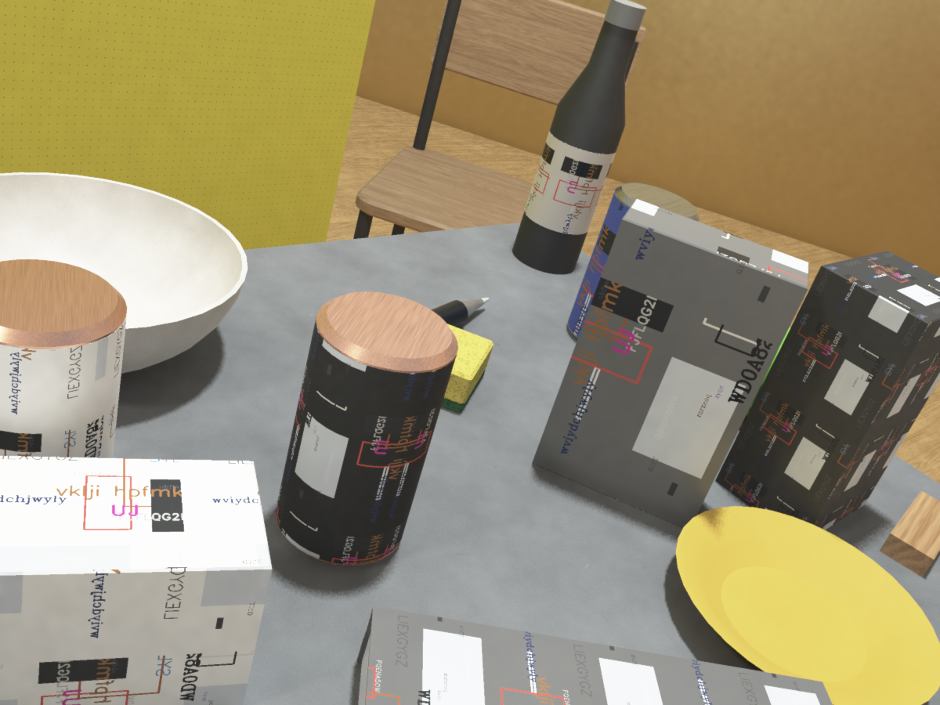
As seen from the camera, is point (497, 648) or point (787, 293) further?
point (787, 293)

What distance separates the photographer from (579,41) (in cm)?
197.0

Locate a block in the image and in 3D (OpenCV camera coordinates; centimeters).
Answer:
(916,535), at (28.2, 11.6, 59.8)

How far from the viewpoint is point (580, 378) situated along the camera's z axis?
0.546 m

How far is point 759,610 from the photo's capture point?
0.511 m

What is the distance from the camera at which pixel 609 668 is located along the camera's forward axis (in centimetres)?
40.4

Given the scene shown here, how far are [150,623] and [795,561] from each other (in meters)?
0.372

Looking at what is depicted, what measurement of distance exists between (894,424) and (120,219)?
0.510m

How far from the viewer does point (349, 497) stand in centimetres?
43.6

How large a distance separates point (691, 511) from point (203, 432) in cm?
28.5

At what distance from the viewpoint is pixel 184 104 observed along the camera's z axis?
99.9 cm

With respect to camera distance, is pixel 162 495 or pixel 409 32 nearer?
pixel 162 495

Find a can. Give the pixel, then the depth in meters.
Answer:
[363, 426], 0.416 meters

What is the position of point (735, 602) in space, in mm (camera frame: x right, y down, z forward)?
(144, 135, 511)

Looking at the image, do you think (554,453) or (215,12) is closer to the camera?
(554,453)

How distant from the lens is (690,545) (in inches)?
20.47

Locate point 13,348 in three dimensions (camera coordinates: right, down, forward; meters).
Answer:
(-0.168, -0.001, 0.348)

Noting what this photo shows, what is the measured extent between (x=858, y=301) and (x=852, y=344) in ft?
0.080

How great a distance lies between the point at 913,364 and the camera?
52.9cm
